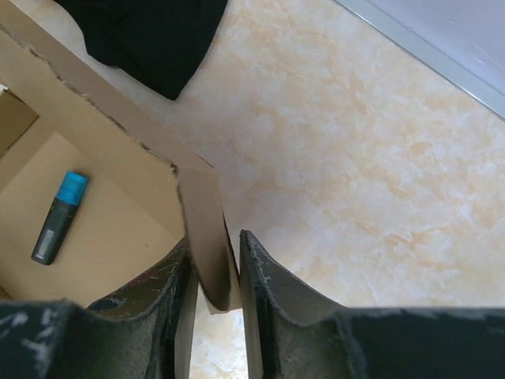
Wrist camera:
**Question:** To centre the blue cap at (73,185) in the photo, should the blue cap at (73,185) be slid right or left, as seen from the camera? Return JSON.
**Answer:** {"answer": "right"}

**Question:** If a hand at the photo's centre retreats from the black cloth at (147,35), does it go right or left? Return JSON.
**Answer:** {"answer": "right"}

